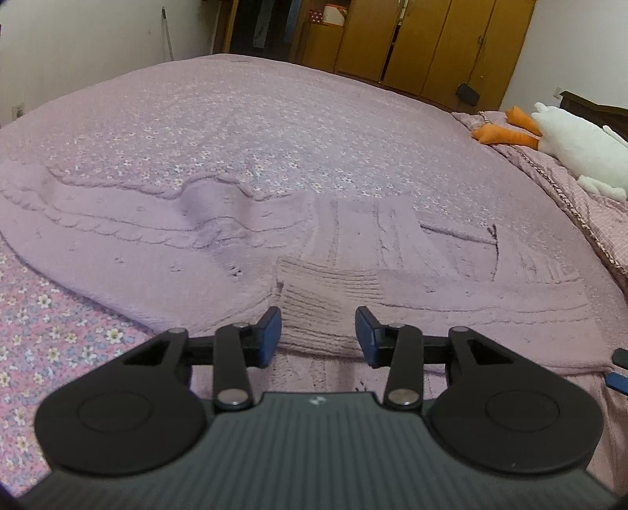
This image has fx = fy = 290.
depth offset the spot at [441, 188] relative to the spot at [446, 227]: 93 mm
